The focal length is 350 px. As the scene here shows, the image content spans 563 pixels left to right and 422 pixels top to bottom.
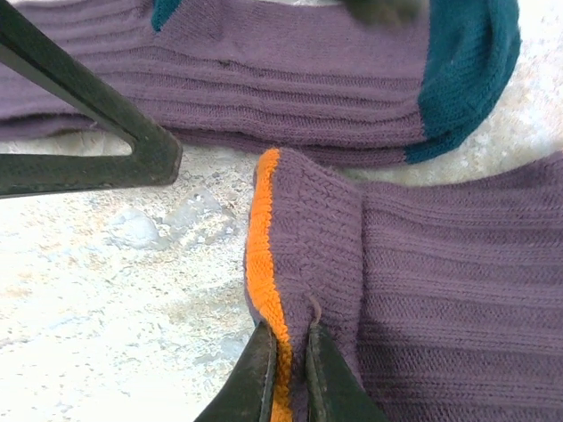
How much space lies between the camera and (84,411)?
0.372 feet

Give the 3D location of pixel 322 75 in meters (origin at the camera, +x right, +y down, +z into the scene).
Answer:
(0.016, -0.054, 0.138)

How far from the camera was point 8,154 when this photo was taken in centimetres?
8.9

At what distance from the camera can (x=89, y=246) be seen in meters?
0.14

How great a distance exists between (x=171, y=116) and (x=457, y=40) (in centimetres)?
10.9

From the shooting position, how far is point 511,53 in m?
0.10

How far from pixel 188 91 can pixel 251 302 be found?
98 millimetres

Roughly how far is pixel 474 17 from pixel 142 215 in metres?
0.14

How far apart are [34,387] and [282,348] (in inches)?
3.91

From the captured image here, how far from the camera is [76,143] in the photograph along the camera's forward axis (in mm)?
162

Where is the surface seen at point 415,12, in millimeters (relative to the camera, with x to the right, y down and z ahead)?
(53, -79, 137)

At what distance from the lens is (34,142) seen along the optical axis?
0.17 m

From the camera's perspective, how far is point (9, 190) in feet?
0.29

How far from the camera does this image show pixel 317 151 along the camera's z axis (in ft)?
0.41

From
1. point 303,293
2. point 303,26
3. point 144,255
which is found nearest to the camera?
point 303,293

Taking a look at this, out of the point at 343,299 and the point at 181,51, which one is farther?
the point at 181,51

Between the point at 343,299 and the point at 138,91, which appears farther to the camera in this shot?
the point at 138,91

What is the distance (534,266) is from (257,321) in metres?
0.08

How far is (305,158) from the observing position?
3.94 inches

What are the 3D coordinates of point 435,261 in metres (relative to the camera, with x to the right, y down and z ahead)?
(0.046, 0.015, 0.104)

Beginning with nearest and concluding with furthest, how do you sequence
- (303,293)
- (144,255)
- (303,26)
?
(303,293) < (144,255) < (303,26)

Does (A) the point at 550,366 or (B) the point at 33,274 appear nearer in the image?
(A) the point at 550,366

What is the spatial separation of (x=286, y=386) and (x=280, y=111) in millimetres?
94
